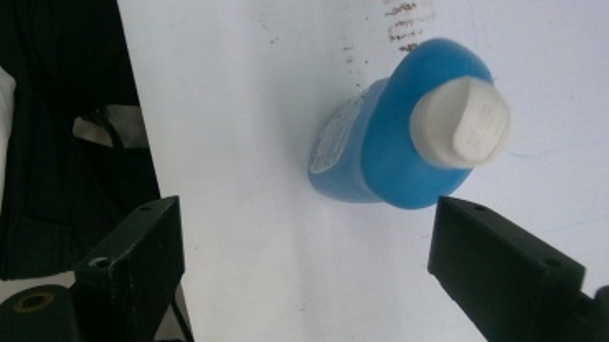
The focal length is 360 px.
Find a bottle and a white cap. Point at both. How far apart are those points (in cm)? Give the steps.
Bottle: at (403, 142), depth ≈ 14.7 cm
White cap: at (459, 119), depth ≈ 11.9 cm
Offset across the image ≈ 0.9 cm
Depth offset = 14.7 - 11.9 = 2.8 cm
Total distance = sqrt(offset across the image^2 + depth offset^2) = sqrt(0.9^2 + 2.8^2) = 2.9 cm
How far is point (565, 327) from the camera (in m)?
0.068
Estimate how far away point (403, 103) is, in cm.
14.7
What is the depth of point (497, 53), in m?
0.317
